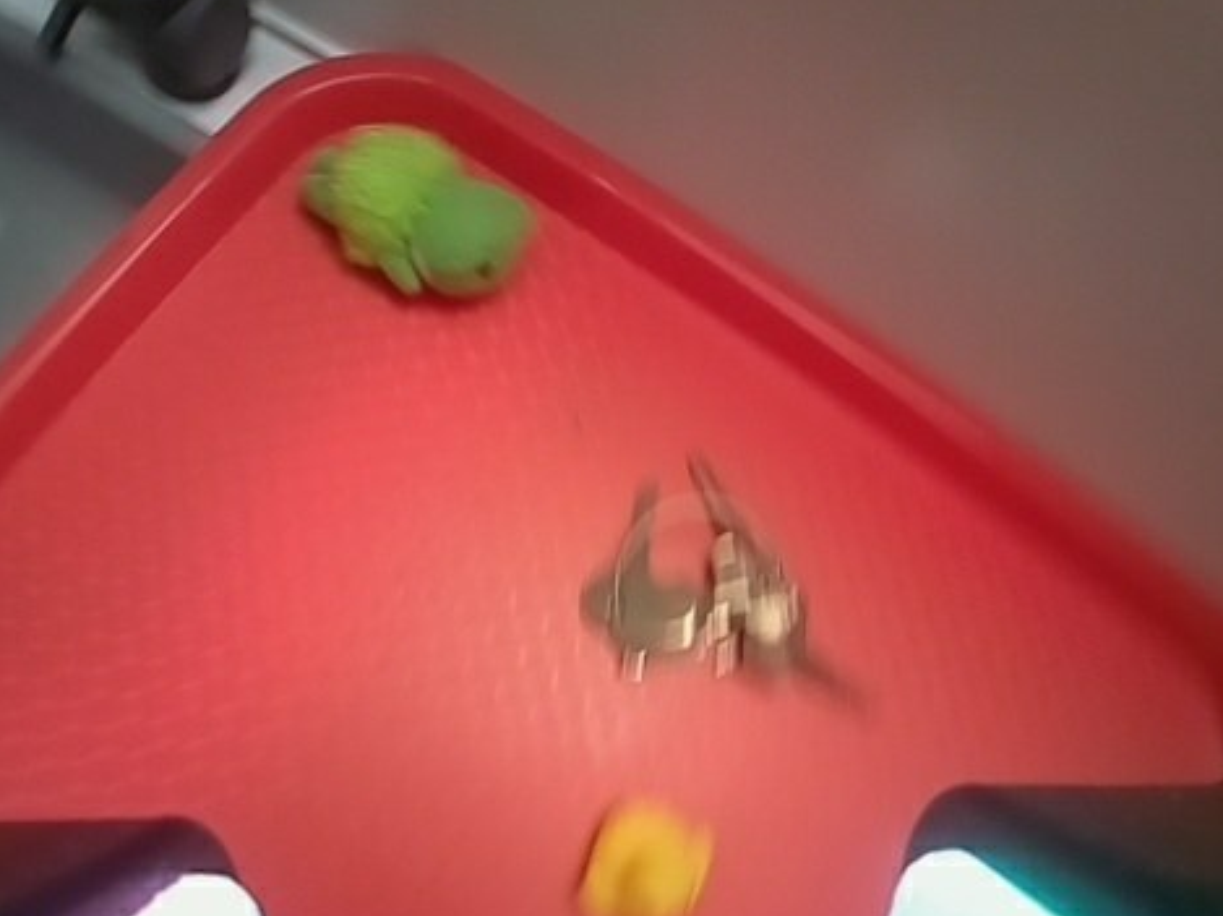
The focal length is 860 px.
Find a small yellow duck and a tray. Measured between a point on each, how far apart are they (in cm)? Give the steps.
Small yellow duck: at (650, 859), depth ≈ 23.7 cm
Tray: at (241, 559), depth ≈ 25.7 cm
Offset in the image plane ≈ 14.6 cm
Depth offset = 25.7 − 23.7 = 2.0 cm
Straight-line distance = √(offset in the image plane² + depth offset²) = √(14.6² + 2.0²) = 14.7 cm
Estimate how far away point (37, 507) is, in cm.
25.3
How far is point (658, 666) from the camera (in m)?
0.264
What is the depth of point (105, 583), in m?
0.251
